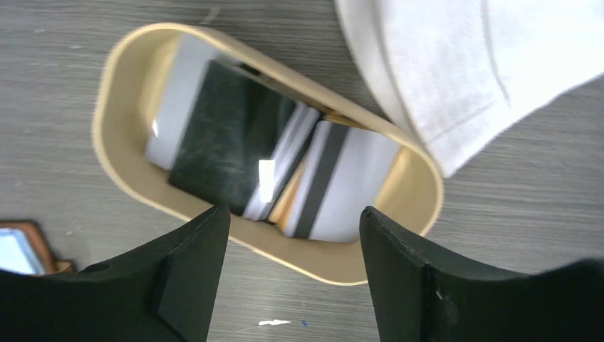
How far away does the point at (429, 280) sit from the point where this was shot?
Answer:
I'd say 72 millimetres.
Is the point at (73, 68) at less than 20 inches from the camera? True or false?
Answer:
True.
